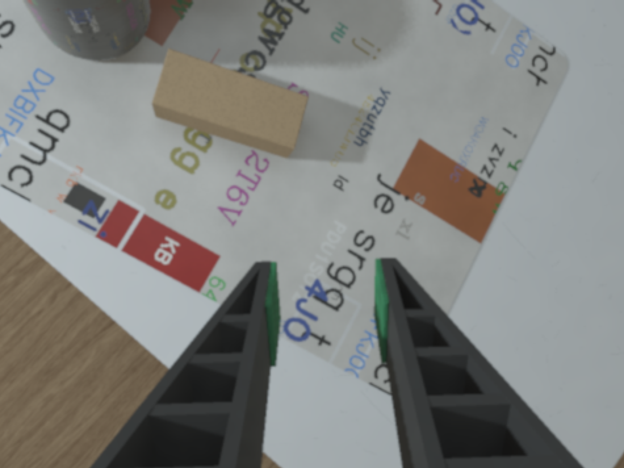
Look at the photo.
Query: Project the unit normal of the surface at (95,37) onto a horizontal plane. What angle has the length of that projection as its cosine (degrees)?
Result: 0 deg
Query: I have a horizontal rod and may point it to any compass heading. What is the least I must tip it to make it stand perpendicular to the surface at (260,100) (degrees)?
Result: 90 deg
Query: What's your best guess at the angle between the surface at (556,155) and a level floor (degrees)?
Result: 0 deg
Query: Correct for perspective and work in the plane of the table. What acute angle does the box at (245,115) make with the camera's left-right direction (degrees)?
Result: 15 deg
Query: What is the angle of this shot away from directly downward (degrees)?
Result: 12 deg
